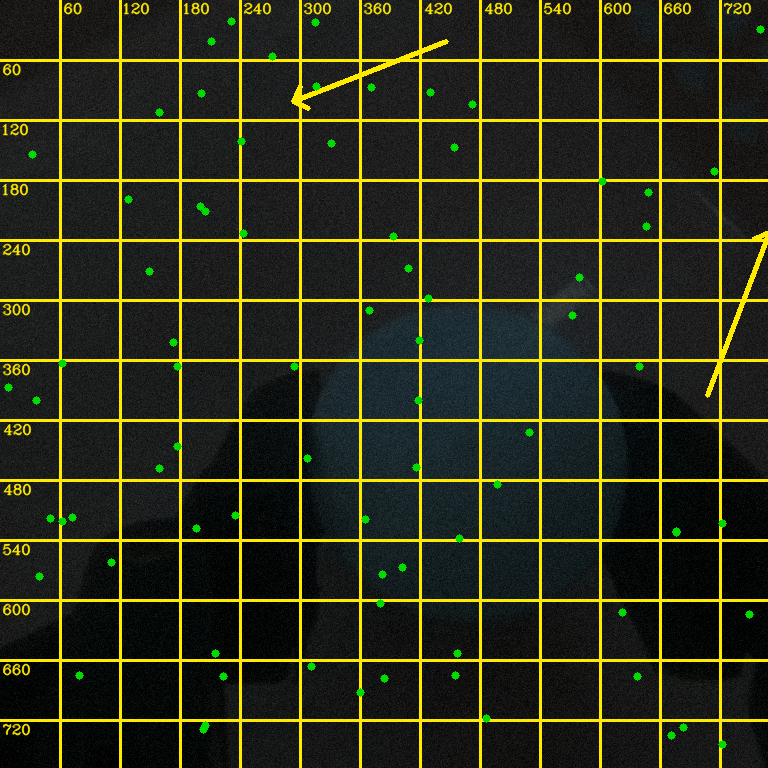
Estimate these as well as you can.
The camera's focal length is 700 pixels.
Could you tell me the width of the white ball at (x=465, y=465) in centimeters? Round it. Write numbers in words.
Three centimetres
